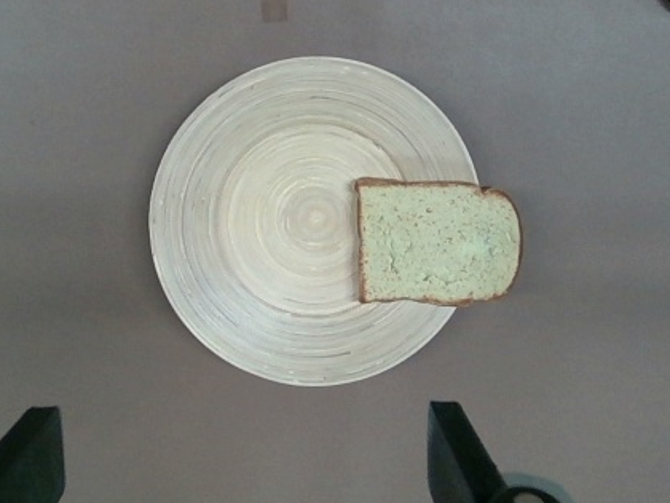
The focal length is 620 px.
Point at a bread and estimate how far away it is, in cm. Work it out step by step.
Position in the image: (439, 240)
Edges: (360, 240), (521, 244)
Size in the image = √((521 − 360)² + (244 − 240)²) = 161 px
Real size ≈ 13.9 cm
Depth = focal length × real size ÷ size in the image = 620 × 13.9 ÷ 161 = 53.5 cm
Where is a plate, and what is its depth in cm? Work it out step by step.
Position in the image: (252, 219)
Edges: (280, 380), (336, 58)
Size in the image = √((336 − 280)² + (380 − 58)²) = 327 px
Real size ≈ 29.9 cm
Depth = focal length × real size ÷ size in the image = 620 × 29.9 ÷ 327 = 56.7 cm
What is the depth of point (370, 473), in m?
0.630
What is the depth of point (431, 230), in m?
0.548
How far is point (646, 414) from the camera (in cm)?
62.1
